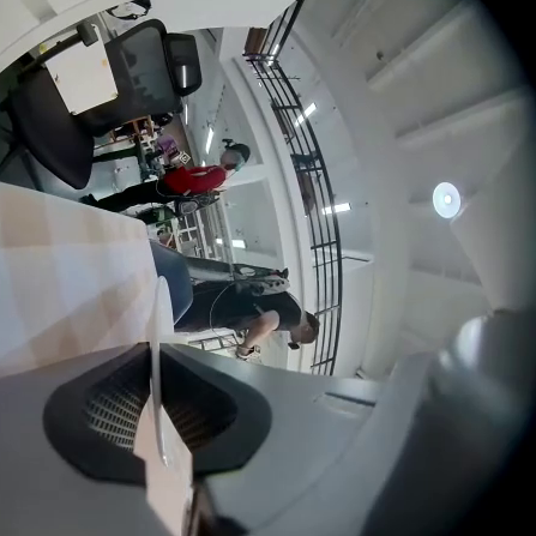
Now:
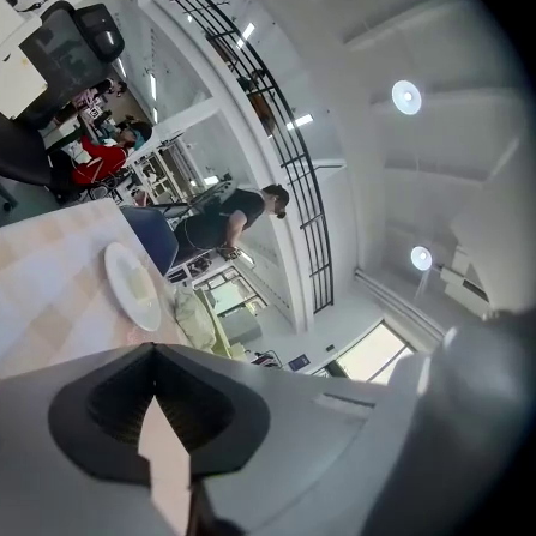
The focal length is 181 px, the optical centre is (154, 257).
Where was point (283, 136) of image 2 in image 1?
[320, 218]
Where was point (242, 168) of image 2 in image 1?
[272, 240]
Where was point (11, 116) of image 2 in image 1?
[72, 111]
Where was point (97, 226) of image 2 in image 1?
[120, 244]
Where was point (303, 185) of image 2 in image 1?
[328, 271]
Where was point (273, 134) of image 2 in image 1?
[311, 215]
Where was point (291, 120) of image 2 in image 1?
[331, 205]
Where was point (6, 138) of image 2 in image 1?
[60, 129]
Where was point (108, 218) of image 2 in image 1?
[133, 242]
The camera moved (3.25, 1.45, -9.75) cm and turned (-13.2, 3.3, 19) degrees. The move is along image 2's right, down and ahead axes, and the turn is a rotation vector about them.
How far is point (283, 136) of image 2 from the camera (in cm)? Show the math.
In image 1: (320, 218)
Lens distortion: too large to triangulate
Depth by eye: about 237.7 cm
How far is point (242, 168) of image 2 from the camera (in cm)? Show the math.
In image 1: (272, 240)
Lens distortion: too large to triangulate
Depth by eye: about 269.3 cm
